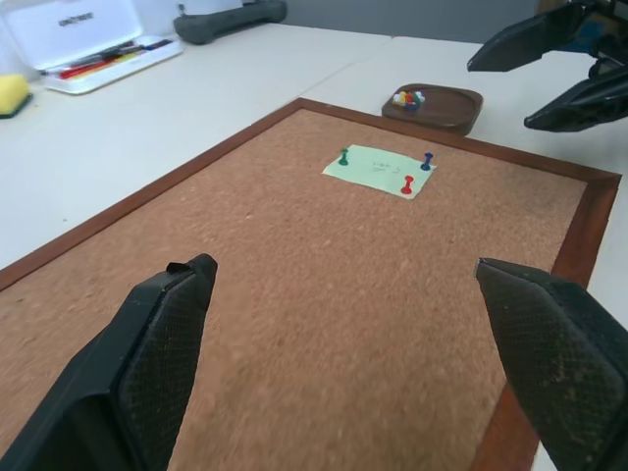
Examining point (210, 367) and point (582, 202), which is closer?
point (210, 367)

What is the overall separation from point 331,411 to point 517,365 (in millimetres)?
98

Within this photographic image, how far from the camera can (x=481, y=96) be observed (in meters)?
0.391

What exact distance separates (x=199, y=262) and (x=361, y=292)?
0.123m

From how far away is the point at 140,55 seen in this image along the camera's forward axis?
59.7cm

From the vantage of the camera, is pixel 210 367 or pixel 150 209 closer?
pixel 210 367

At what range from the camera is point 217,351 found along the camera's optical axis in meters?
0.187

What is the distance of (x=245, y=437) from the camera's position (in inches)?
6.13

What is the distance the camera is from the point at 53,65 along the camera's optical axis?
0.587m

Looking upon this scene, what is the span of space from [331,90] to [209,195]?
0.248m

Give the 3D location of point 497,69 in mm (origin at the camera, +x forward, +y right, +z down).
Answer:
(260, 125, -115)

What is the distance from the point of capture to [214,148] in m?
0.342

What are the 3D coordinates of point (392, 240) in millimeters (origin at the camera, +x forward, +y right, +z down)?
(238, 48, 2)

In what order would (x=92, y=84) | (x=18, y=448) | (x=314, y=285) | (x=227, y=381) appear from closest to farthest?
1. (x=18, y=448)
2. (x=227, y=381)
3. (x=314, y=285)
4. (x=92, y=84)

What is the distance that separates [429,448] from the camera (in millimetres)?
148

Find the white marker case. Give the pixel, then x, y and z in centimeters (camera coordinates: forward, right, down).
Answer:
[70,23], at (58.5, -37.7, -33.1)

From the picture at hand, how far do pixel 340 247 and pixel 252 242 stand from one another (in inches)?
2.19

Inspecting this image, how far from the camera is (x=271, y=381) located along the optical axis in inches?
6.83
